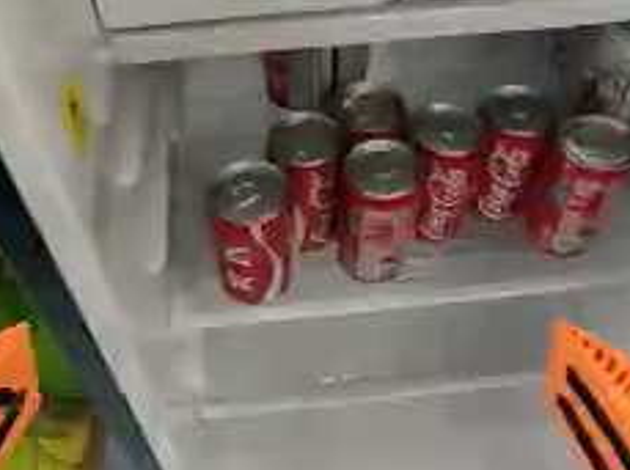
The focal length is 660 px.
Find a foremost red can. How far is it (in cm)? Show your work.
Location: (518, 111)
Endpoints: (509, 216), (517, 87)
Span in pixels = sqrt((517 - 509)^2 + (216 - 87)^2) = 129 px
True span: about 10.2 cm
Distance from the camera = focal length * true span / span in pixels = 660 * 10.2 / 129 = 52.2 cm
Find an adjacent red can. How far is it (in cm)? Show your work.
Location: (248, 193)
Endpoints: (210, 232), (290, 232)
Span in pixels = 290 - 210 = 80 px
True span: about 5.3 cm
Distance from the camera = focal length * true span / span in pixels = 660 * 5.3 / 80 = 43.7 cm
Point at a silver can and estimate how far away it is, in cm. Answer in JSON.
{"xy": [628, 64], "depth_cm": 45.7}
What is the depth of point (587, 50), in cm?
47.9
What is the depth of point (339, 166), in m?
0.480
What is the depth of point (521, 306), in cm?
61.1
